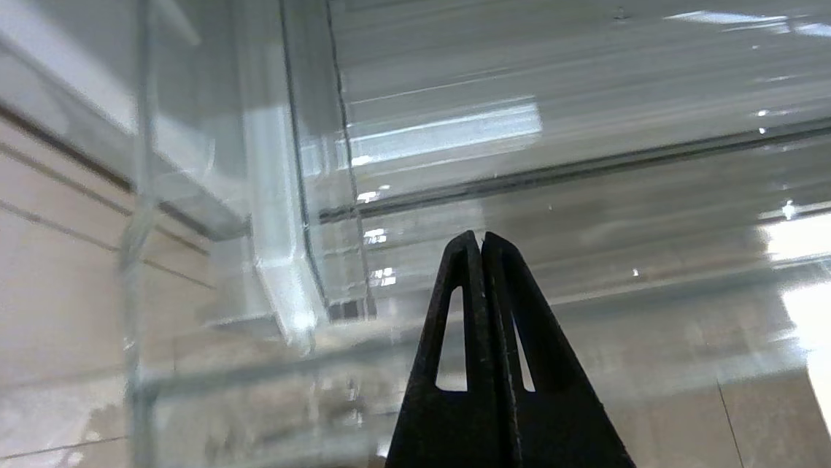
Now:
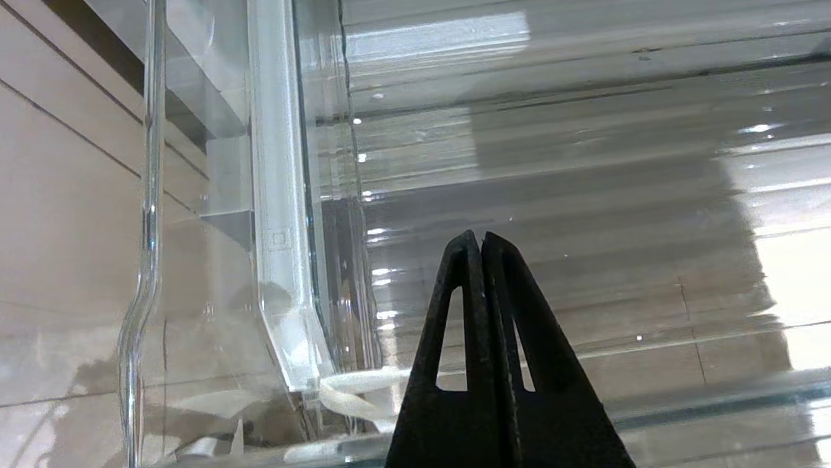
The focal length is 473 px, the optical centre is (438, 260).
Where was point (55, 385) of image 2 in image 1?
[68, 432]
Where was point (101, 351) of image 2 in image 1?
[112, 396]
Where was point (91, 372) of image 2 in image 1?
[103, 417]
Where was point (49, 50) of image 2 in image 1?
[44, 171]
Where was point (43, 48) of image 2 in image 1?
[38, 170]
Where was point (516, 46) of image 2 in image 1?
[532, 134]
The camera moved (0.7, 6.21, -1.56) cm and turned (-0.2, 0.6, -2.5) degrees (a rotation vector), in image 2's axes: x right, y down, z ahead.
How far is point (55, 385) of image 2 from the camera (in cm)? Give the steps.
Match in image 1: (68, 432)
Lens distortion: small
Without the rotation = (68, 432) rotated by (0.2, -0.6, 2.5) degrees = (53, 415)
Shift in y = 415 − 385 = 30 px
Pixels from centre = 415 − 260 = 155 px
Depth = (focal length × move down − pixels from centre × move ahead) / shift = (473 × 6.21 − 155 × (-1.56)) / 30 = (2937.33 − (-241.8)) / 30 = 3179.13 / 30 = 106.0 cm
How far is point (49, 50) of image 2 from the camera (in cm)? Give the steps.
Match in image 1: (44, 171)
Lens distortion: small
Without the rotation = (44, 171) rotated by (0.2, -0.6, 2.5) degrees = (40, 151)
Shift in y = 151 − 50 = 101 px
Pixels from centre = 151 − 260 = -109 px
Depth = (focal length × move down − pixels from centre × move ahead) / shift = (473 × 6.21 − (-109) × (-1.56)) / 101 = (2937.33 − 170.04) / 101 = 2767.29 / 101 = 27.4 cm
